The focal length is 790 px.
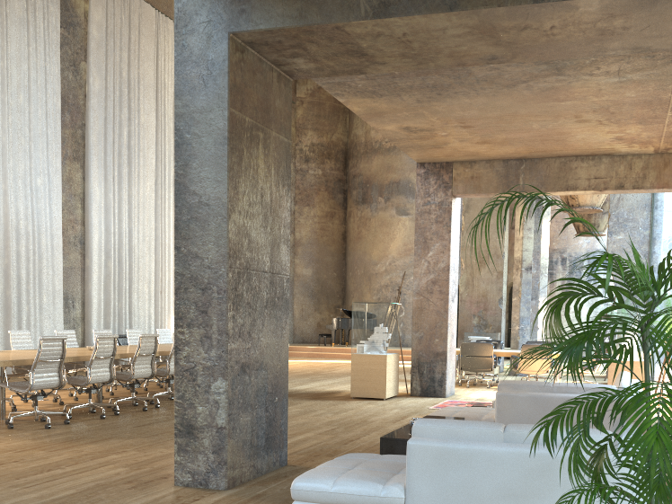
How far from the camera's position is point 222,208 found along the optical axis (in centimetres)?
584

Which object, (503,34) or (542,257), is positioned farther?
(542,257)

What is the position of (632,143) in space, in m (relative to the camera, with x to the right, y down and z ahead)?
(4.23, -1.53, 11.50)

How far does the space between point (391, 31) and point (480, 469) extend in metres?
3.16

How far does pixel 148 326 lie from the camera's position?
778 inches

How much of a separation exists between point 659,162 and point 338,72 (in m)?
7.22

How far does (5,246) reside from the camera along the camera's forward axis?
1540 centimetres

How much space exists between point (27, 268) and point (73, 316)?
1.83 metres

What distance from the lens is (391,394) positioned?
12.5 m

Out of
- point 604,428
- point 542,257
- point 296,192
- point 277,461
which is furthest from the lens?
point 296,192

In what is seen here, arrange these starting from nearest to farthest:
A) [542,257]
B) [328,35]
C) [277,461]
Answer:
1. [328,35]
2. [277,461]
3. [542,257]

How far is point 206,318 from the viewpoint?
582 cm

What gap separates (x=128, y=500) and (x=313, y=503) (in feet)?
5.22

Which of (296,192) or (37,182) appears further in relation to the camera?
(296,192)

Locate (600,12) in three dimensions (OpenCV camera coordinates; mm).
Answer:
(1688, -1505, 5295)

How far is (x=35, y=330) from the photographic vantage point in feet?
52.5

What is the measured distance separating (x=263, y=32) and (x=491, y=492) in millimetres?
3581

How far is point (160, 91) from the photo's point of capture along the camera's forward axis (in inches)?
813

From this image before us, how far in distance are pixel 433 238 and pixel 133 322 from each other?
351 inches

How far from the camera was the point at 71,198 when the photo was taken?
17554 mm

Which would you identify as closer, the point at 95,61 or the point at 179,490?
the point at 179,490

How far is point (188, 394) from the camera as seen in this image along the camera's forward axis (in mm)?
5820

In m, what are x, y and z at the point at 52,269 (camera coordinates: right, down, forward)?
(-5.80, 0.38, 16.61)
